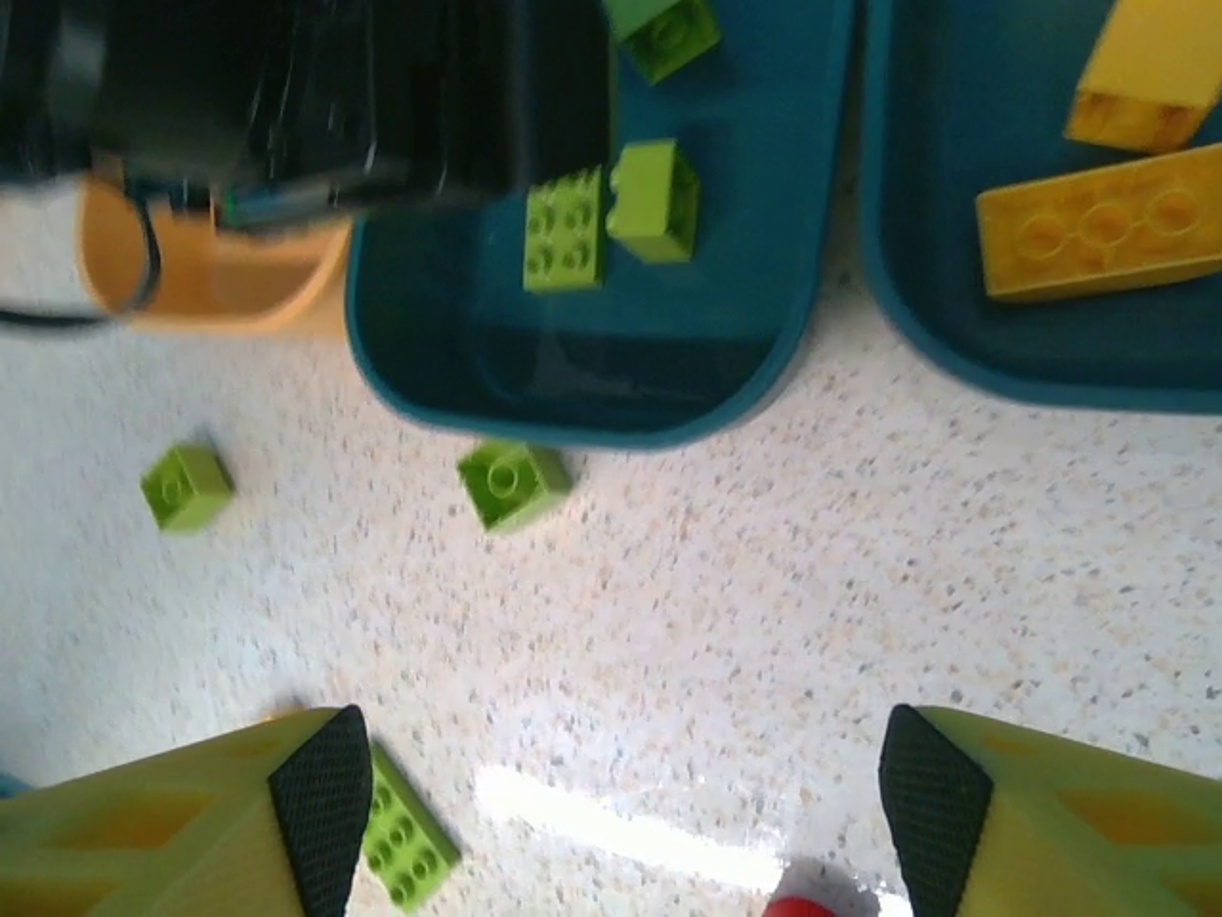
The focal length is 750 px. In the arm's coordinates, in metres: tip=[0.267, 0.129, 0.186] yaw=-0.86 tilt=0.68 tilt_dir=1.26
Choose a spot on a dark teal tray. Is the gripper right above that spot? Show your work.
Dark teal tray: at (652, 362)
Where the gripper would land: (825, 617)
Gap right in the image ≈ -0.059 m
Gap up in the image ≈ 0.094 m
Image right, in the arm's axes = (cos(yaw), sin(yaw)) = (cos(-0.86), sin(-0.86)) = (0.652, -0.758)
Image up, in the arm's axes = (-sin(yaw), cos(yaw)) = (0.758, 0.652)
Move = gap right * image right + gap up * image up = -0.059 * (0.652, -0.758) + 0.094 * (0.758, 0.652) = (0.033, 0.106) m
Target = tip + move = (0.267, 0.129) + (0.033, 0.106) = (0.300, 0.235) m
Length of the move = sqrt(0.033^2 + 0.106^2) = 0.111 m
Lined up (within 0.02 m)? 0.111 >= 0.02, so no
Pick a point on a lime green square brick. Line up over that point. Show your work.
Lime green square brick: at (409, 851)
Where the gripper would land: (825, 617)
Gap right in the image ≈ -0.168 m
Gap up in the image ≈ -0.099 m
Image right, in the arm's axes = (cos(yaw), sin(yaw)) = (cos(-0.86), sin(-0.86)) = (0.652, -0.758)
Image up, in the arm's axes = (-sin(yaw), cos(yaw)) = (0.758, 0.652)
Move = gap right * image right + gap up * image up = -0.168 * (0.652, -0.758) + (-0.099) * (0.758, 0.652) = (-0.185, 0.063) m
Target = tip + move = (0.267, 0.129) + (-0.185, 0.063) = (0.082, 0.192) m
Length of the move = sqrt((-0.185)^2 + 0.063^2) = 0.195 m
Lined up to begin with (within 0.02 m)? 0.195 >= 0.02, so no
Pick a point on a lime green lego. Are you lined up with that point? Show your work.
Lime green lego: at (188, 488)
Where the gripper would land: (825, 617)
Gap right in the image ≈ -0.295 m
Gap up in the image ≈ 0.055 m
Image right, in the arm's axes = (cos(yaw), sin(yaw)) = (cos(-0.86), sin(-0.86)) = (0.652, -0.758)
Image up, in the arm's axes = (-sin(yaw), cos(yaw)) = (0.758, 0.652)
Move = gap right * image right + gap up * image up = -0.295 * (0.652, -0.758) + 0.055 * (0.758, 0.652) = (-0.151, 0.259) m
Target = tip + move = (0.267, 0.129) + (-0.151, 0.259) = (0.116, 0.388) m
Length of the move = sqrt((-0.151)^2 + 0.259^2) = 0.300 m
Lined up (within 0.02 m)? 0.300 >= 0.02, so no
